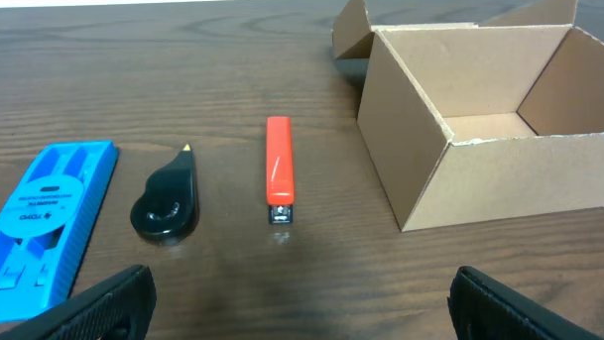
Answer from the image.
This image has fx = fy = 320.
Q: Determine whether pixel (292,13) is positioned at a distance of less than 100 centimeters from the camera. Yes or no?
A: yes
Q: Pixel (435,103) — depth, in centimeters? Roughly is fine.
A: 33
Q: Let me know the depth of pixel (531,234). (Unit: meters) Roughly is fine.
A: 0.26
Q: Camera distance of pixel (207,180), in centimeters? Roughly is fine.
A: 28
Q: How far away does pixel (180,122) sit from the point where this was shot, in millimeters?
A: 326
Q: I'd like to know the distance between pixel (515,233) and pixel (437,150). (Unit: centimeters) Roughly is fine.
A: 13
